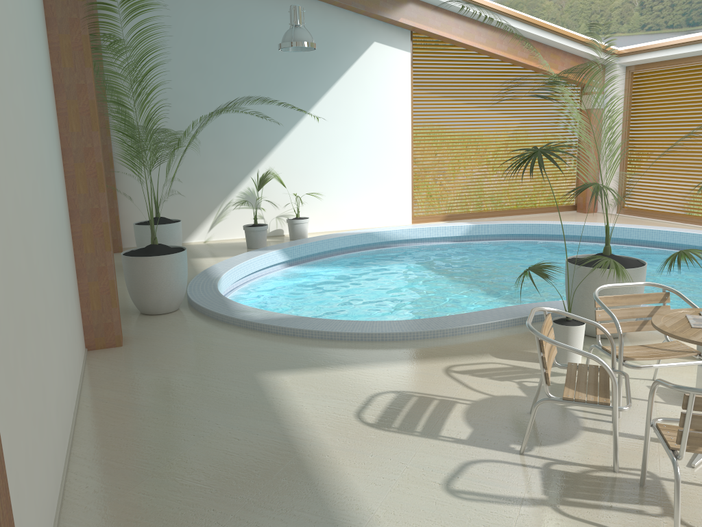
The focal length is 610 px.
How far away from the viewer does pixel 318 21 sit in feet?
35.1

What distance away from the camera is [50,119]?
4.40 m

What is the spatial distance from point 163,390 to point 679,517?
10.9 ft

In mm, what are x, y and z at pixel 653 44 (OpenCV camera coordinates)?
(5618, -4053, 11285)

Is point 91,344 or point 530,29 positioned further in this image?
point 530,29

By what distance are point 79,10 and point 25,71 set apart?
1.67 m

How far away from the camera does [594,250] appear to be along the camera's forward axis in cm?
1039

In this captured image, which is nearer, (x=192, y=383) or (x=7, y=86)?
(x=7, y=86)

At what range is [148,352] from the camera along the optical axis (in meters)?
5.23

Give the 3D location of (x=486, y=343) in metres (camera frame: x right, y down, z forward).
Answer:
(1.16, 0.69, 5.22)

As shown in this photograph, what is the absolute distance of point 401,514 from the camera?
2.90m

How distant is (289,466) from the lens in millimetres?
3349

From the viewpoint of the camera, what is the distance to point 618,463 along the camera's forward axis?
320 centimetres

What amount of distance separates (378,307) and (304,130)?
15.9ft

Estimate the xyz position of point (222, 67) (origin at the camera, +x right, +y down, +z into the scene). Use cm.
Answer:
(-218, -331, 1029)

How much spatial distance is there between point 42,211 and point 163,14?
7403mm

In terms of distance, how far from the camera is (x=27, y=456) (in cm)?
242

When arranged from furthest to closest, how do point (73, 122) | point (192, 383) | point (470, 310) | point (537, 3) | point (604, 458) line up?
point (537, 3), point (470, 310), point (73, 122), point (192, 383), point (604, 458)

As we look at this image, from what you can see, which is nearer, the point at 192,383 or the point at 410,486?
the point at 410,486

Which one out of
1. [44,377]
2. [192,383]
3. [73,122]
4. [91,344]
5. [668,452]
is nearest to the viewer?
[668,452]

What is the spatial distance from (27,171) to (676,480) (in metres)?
3.41

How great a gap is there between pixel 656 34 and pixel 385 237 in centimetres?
1096

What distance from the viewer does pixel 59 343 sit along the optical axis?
3.71 m
